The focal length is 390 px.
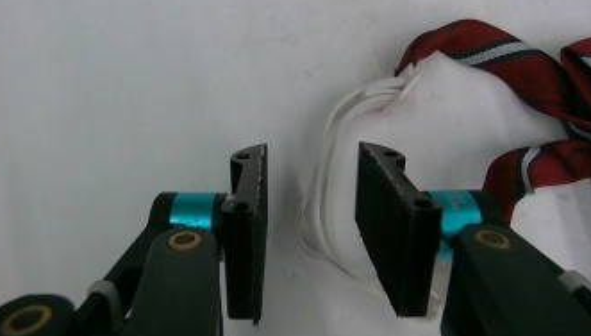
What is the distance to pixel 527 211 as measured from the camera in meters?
0.133

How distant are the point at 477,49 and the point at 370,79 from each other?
35mm

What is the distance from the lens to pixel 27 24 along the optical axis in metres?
0.127

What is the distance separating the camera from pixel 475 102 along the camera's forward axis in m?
0.135

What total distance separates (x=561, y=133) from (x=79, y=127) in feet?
0.532

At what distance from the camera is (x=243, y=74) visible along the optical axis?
0.431 ft

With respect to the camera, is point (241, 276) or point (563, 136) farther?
point (563, 136)

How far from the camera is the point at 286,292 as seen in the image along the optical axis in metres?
0.124

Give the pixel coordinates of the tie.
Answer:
[474, 43]

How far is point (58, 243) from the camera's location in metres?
0.121

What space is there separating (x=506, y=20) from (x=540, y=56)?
0.83 inches

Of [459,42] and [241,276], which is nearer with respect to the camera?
[241,276]

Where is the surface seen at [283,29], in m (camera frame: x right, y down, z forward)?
(-0.005, -0.048, 0.134)

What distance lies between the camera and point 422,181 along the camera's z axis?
5.14 inches

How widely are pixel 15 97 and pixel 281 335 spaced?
0.388ft

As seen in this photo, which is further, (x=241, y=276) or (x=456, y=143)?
(x=456, y=143)

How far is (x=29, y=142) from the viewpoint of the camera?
0.404 feet

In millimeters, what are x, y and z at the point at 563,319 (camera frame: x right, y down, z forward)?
(35, 20, 53)
